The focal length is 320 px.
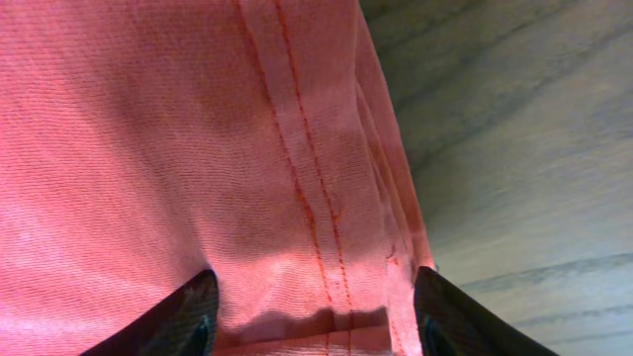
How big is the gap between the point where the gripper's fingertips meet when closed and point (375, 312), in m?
0.021

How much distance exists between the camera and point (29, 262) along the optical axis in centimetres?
8.8

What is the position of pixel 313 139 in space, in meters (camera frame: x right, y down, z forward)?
(0.000, -0.009, 0.077)

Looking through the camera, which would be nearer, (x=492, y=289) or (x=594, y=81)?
(x=594, y=81)

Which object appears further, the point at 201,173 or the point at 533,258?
the point at 533,258

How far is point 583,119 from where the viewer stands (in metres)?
0.086

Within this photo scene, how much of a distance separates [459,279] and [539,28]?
0.075 meters

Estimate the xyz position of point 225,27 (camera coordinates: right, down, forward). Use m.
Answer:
(-0.019, -0.031, 0.067)

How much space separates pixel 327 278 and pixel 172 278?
4.5 centimetres

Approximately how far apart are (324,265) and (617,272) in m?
0.103

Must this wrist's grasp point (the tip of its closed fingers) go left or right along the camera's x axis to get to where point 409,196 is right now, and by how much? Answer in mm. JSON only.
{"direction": "right", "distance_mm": 27}

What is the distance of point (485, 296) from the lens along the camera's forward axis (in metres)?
0.109

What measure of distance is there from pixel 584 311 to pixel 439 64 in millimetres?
109

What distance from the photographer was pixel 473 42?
0.076 meters

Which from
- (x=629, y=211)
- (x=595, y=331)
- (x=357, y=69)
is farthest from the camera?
(x=595, y=331)

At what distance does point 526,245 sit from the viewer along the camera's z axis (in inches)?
4.00

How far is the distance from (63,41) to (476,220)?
0.113m

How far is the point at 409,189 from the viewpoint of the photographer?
0.089 m

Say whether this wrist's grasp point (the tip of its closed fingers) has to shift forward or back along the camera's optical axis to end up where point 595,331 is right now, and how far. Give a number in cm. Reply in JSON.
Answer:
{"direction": "forward", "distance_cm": 2.6}

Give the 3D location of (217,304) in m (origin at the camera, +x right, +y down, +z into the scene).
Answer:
(-0.028, 0.038, 0.094)

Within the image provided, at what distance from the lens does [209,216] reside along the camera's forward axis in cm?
8.4

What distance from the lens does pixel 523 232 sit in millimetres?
100

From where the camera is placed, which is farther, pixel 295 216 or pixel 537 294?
pixel 537 294

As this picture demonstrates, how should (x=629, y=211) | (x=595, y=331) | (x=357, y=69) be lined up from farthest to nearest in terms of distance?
(x=595, y=331)
(x=629, y=211)
(x=357, y=69)

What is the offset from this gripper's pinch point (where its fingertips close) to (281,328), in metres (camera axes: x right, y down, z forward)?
(-0.010, 0.014, 0.008)

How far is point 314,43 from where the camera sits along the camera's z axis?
0.069m
